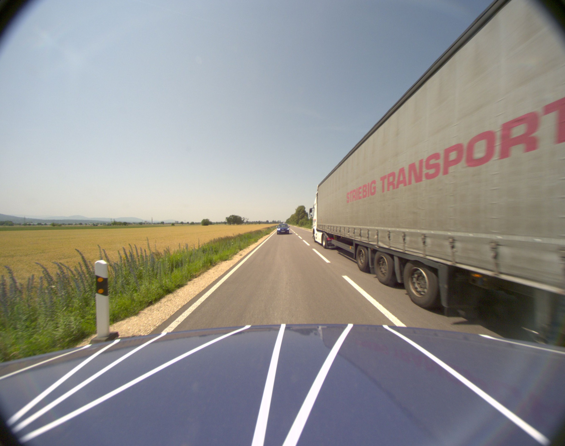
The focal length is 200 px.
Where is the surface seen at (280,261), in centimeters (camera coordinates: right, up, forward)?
(-12, -158, 877)

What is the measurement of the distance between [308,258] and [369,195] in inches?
189

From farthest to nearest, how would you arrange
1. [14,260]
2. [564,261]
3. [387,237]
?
[14,260] > [387,237] > [564,261]

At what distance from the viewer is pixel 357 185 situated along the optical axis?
243 inches

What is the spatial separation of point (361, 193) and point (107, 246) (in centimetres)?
2432

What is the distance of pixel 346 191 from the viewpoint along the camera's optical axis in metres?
7.37

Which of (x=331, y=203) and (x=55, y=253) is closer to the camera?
(x=331, y=203)

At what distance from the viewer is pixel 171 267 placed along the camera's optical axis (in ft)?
23.1

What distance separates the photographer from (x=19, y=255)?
14.0m

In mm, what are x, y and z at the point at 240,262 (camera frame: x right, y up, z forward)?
(-1910, -1645, 8715)

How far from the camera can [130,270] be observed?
17.9 feet

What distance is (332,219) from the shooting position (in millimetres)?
9261

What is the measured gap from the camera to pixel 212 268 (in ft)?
25.1

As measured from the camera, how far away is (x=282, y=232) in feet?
89.5

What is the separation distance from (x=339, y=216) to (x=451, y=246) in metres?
5.51

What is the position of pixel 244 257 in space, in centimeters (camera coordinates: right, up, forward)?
(-198, -166, 1009)

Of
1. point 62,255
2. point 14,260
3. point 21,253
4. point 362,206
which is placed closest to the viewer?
point 362,206

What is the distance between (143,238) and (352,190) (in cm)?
3210

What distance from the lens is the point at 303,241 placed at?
1701 centimetres

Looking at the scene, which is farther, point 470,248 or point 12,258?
point 12,258

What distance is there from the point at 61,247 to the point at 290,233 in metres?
24.7

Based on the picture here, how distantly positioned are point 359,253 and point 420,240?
235 inches

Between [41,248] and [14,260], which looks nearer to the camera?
[14,260]
